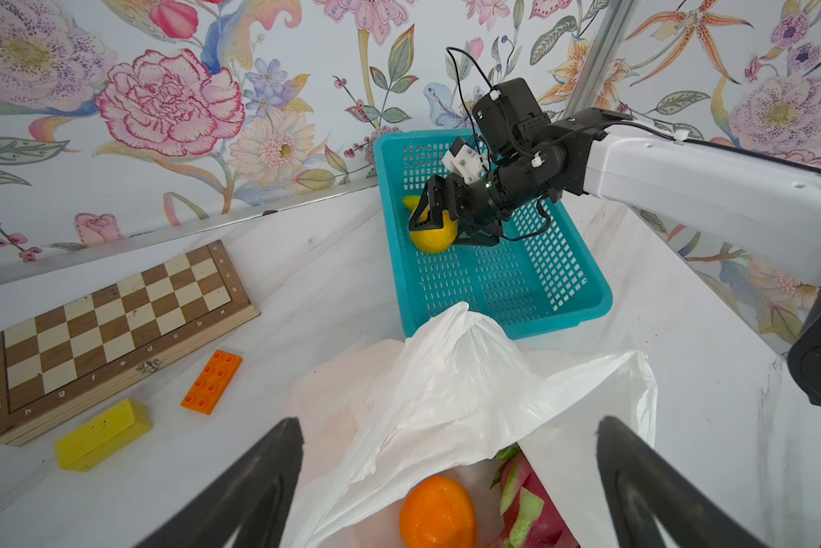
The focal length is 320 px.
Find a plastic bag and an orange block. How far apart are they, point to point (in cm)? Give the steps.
Plastic bag: pixel (422, 428), depth ≈ 25.3 cm
Orange block: pixel (206, 390), depth ≈ 36.9 cm
Gap across the image ≈ 26.0 cm
Depth gap = 36.9 - 25.3 = 11.6 cm
Distance = √(gap across the image² + depth gap²) = √(26.0² + 11.6²) = 28.5 cm
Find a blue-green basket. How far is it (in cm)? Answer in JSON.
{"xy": [535, 283], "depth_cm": 51.4}
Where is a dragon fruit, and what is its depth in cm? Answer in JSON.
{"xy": [535, 527], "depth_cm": 27.0}
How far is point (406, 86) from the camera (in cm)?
56.0
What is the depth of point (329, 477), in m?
0.199
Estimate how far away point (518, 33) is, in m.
0.584
